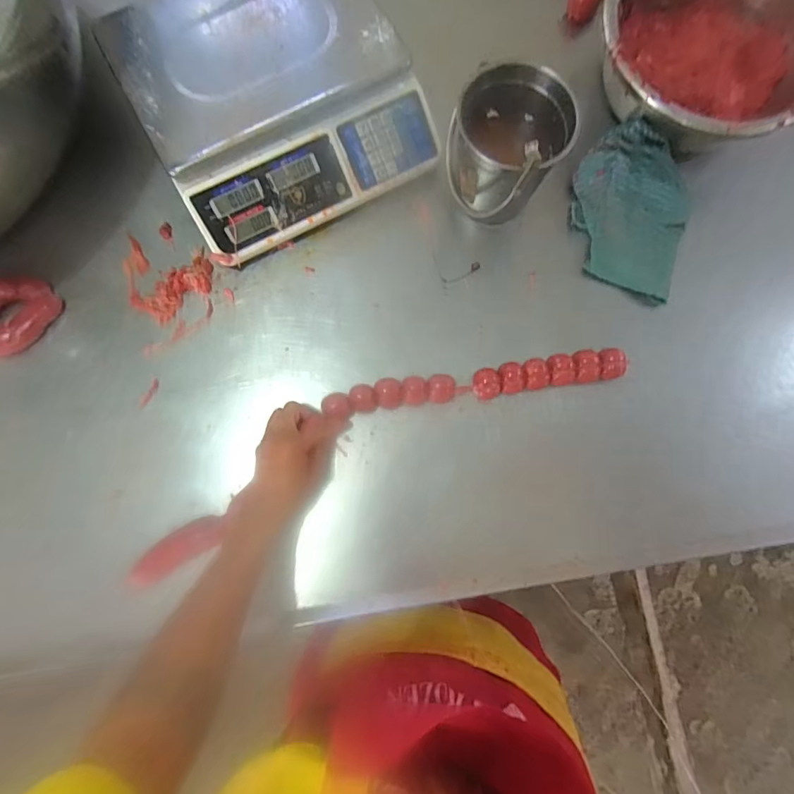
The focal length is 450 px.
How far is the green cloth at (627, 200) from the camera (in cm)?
59.0
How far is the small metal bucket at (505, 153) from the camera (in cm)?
54.4
